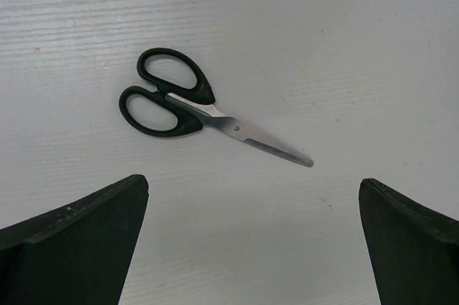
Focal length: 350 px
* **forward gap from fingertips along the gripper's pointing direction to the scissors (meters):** 0.104
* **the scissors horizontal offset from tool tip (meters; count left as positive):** 0.047
